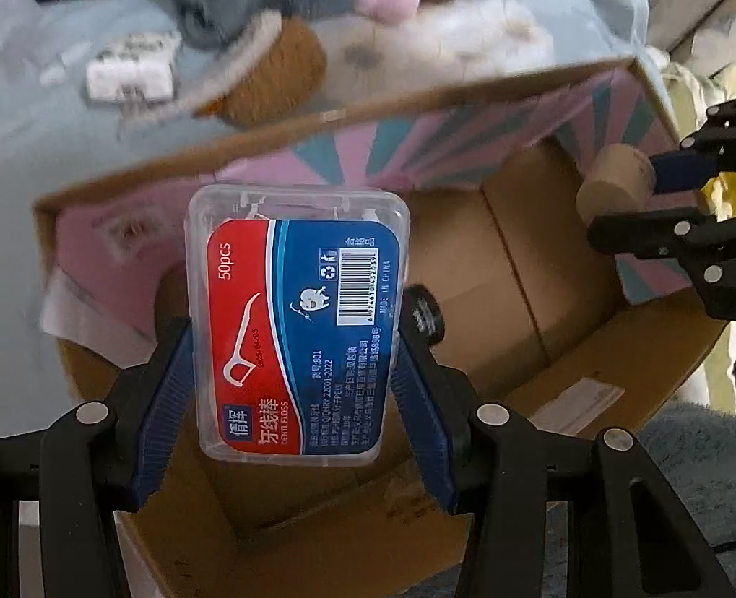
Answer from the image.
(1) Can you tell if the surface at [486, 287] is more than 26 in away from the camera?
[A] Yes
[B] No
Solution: B
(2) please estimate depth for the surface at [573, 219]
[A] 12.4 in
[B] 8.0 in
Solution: A
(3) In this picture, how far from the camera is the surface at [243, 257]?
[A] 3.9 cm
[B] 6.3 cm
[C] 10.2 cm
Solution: C
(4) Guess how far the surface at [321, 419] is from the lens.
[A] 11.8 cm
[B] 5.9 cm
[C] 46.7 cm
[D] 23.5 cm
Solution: A
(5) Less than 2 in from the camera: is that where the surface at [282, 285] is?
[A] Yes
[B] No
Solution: B
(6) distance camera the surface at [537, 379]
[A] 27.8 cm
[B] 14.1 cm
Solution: A
